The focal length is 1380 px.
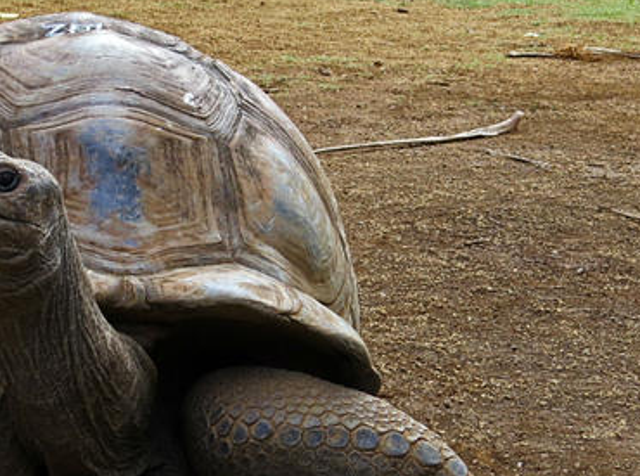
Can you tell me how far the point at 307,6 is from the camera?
7.91m

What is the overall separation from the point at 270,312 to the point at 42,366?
34 cm

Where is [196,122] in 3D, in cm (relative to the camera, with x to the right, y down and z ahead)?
(-19, -18, 213)

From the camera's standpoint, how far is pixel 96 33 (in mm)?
2268

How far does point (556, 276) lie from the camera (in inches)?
134

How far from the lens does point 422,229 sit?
376 centimetres

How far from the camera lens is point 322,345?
2.02 m

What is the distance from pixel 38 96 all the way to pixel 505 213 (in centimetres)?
205

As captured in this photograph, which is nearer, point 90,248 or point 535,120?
point 90,248

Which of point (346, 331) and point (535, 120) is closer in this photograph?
point (346, 331)

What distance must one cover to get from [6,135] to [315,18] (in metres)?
5.53

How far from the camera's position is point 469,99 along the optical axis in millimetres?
5455

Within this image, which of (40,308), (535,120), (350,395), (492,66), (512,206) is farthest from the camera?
(492,66)

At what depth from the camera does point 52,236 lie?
161 centimetres

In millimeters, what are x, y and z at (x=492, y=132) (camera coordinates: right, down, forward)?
(602, -369, 4833)

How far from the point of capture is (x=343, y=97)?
542 centimetres

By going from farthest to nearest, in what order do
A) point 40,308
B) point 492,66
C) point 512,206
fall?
point 492,66 → point 512,206 → point 40,308

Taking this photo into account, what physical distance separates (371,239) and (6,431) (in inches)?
75.7

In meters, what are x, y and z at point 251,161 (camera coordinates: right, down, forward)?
(-0.11, -0.12, 2.15)

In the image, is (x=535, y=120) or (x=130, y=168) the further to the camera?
(x=535, y=120)

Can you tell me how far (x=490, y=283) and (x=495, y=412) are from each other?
764mm

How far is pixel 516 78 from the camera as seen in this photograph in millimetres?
5903

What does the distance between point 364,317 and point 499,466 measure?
0.76 metres
